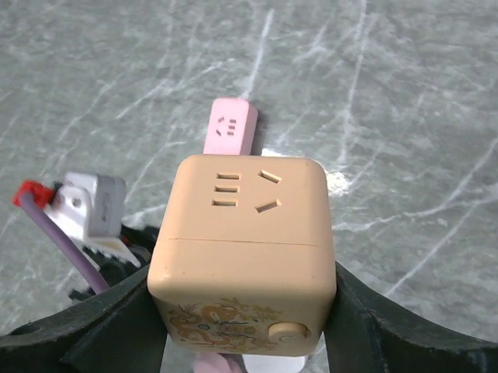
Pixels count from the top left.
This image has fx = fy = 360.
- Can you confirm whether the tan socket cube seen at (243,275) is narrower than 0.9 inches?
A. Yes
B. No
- B
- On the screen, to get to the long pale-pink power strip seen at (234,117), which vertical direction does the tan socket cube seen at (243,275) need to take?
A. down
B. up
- B
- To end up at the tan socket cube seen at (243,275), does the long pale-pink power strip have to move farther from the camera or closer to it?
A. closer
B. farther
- A
